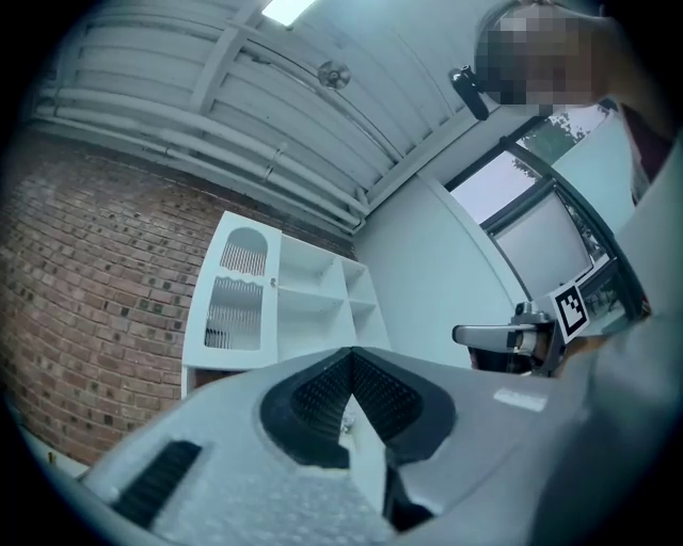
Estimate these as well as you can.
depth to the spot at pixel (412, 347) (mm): 1072
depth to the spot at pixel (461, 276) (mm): 952
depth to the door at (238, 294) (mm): 636
